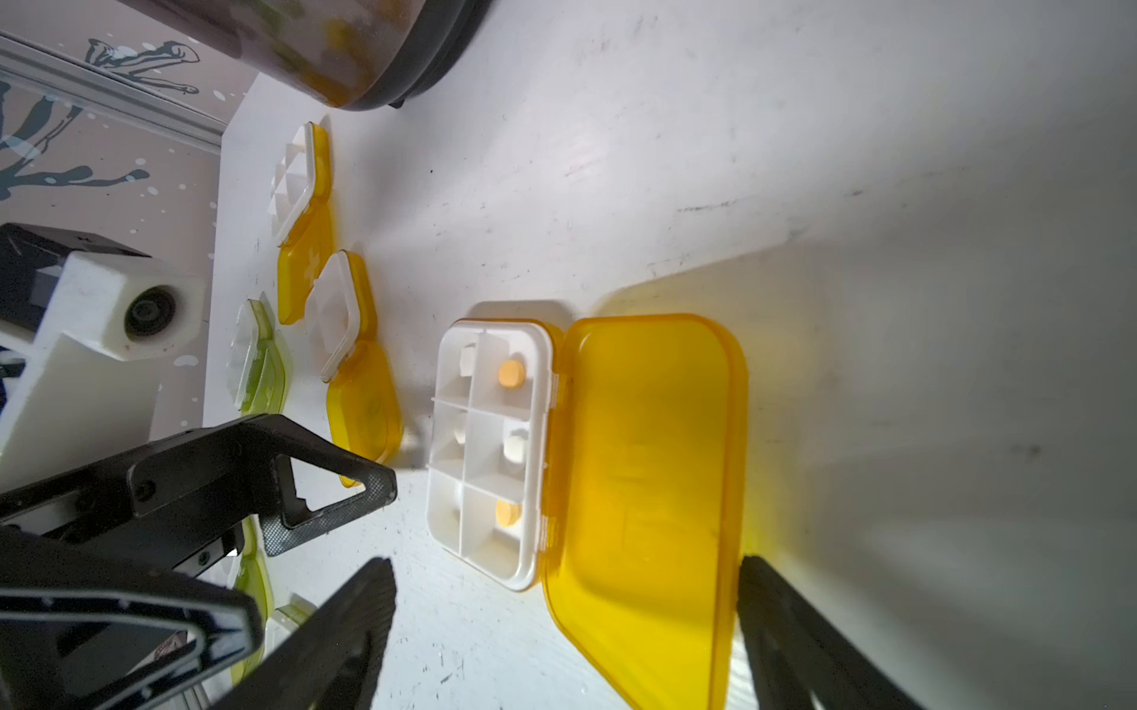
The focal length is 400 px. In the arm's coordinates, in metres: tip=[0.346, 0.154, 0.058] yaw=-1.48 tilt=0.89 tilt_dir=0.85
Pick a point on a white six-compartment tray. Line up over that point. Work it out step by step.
White six-compartment tray: at (485, 442)
Where the gripper would land: (646, 539)
Error right in the picture ≈ -0.067 m
Error up in the picture ≈ 0.025 m
Picture right, in the arm's axes = (cos(yaw), sin(yaw)) = (cos(-1.48), sin(-1.48)) = (0.091, -0.996)
Picture up, in the arm's axes = (-sin(yaw), cos(yaw)) = (0.996, 0.091)
Move = error right × picture right + error up × picture up = -0.067 × (0.091, -0.996) + 0.025 × (0.996, 0.091) = (0.019, 0.069) m
New position = tip + move = (0.346, 0.154) + (0.019, 0.069) = (0.365, 0.223) m
Distance to move = √(0.019² + 0.069²) = 0.072 m
Already lined up (within 0.02 m)? 0.072 ≥ 0.02, so no
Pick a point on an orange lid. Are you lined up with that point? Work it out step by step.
Orange lid: at (646, 461)
Where the gripper would land: (646, 539)
Error right in the picture ≈ 0.001 m
Error up in the picture ≈ 0.023 m
Picture right, in the arm's axes = (cos(yaw), sin(yaw)) = (cos(-1.48), sin(-1.48)) = (0.091, -0.996)
Picture up, in the arm's axes = (-sin(yaw), cos(yaw)) = (0.996, 0.091)
Move = error right × picture right + error up × picture up = 0.001 × (0.091, -0.996) + 0.023 × (0.996, 0.091) = (0.023, 0.001) m
New position = tip + move = (0.346, 0.154) + (0.023, 0.001) = (0.369, 0.155) m
Distance to move = √(0.023² + 0.001²) = 0.023 m
Lined up (within 0.02 m)? 0.023 ≥ 0.02, so no
